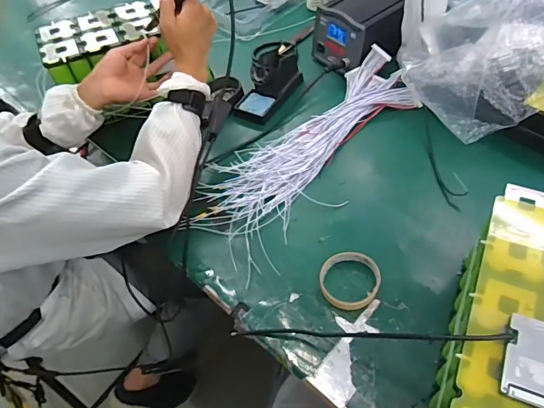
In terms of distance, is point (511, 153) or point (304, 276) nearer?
point (304, 276)

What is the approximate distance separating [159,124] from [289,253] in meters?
0.264

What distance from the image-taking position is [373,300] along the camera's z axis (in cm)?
57.0

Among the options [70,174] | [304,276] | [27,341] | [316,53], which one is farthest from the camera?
[316,53]

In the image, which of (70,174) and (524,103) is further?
(524,103)

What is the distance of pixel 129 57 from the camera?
0.746 metres

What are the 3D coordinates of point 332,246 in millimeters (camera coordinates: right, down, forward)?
(91, 63, 627)

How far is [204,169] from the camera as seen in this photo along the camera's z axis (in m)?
0.721

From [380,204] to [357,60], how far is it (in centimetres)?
30.3

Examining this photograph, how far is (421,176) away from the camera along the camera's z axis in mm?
695

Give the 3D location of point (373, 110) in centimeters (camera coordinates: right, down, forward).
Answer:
(18.5, -16.9, 76.3)

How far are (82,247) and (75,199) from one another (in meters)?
0.104

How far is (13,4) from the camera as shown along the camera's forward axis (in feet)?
3.598

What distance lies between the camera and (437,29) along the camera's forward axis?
0.714 metres

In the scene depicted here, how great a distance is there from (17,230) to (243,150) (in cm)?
34.9

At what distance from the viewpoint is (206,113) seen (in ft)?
2.284

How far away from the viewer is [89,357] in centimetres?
121.3

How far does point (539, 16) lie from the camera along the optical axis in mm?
657

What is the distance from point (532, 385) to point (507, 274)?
0.384 ft

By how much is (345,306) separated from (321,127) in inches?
12.55

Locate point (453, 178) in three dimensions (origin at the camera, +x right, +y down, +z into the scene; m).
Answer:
(0.291, -0.041, 0.662)

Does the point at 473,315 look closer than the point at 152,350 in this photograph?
Yes

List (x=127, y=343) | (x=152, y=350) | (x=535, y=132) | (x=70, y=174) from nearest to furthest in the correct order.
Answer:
1. (x=70, y=174)
2. (x=535, y=132)
3. (x=152, y=350)
4. (x=127, y=343)
